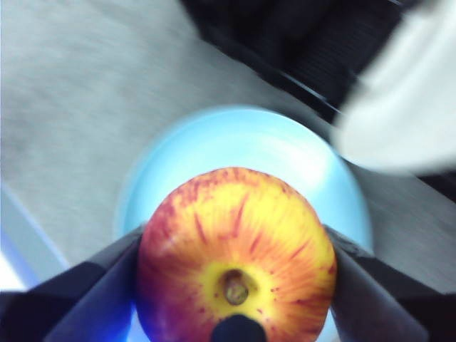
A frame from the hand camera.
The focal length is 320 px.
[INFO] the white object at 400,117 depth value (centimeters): 16.7
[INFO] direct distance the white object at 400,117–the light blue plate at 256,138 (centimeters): 12.9
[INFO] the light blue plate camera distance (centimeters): 27.7
